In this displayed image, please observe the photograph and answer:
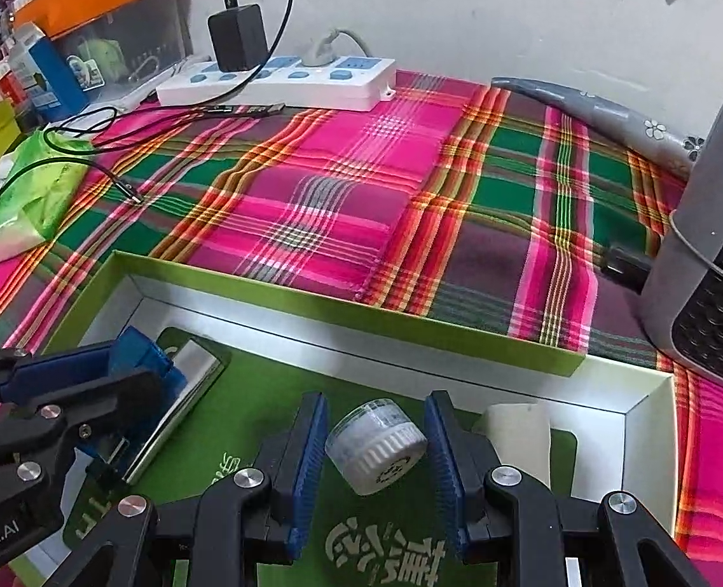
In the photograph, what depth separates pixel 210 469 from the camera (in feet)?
0.424

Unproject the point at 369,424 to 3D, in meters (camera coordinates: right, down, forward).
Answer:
(0.002, 0.037, 0.107)

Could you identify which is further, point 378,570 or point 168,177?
point 168,177

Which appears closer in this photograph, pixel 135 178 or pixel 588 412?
pixel 588 412

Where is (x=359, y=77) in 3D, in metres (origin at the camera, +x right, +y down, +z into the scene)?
(-0.003, -0.178, 0.287)

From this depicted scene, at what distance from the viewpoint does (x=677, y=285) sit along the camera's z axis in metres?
0.117

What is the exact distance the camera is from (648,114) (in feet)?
1.175

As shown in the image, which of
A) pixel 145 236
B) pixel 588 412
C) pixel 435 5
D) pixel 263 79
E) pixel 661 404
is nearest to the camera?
pixel 661 404

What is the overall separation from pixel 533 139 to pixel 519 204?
0.296ft

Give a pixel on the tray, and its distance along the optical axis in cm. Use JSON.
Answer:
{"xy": [348, 316], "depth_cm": 13.6}

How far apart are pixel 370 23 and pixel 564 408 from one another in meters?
0.501

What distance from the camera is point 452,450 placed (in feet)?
0.283

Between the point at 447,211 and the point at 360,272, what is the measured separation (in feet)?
0.188

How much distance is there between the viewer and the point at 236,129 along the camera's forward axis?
0.965 feet

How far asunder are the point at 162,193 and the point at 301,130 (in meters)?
0.115

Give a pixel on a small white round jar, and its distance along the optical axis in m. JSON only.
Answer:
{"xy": [376, 445], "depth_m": 0.102}

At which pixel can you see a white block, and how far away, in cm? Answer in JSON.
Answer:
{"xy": [517, 431], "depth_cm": 10.0}

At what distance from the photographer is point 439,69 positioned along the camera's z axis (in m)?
0.442

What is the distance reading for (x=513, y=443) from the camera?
0.322 feet

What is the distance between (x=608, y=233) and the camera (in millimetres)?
196

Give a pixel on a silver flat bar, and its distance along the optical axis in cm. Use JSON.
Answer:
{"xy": [186, 387], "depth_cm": 14.1}
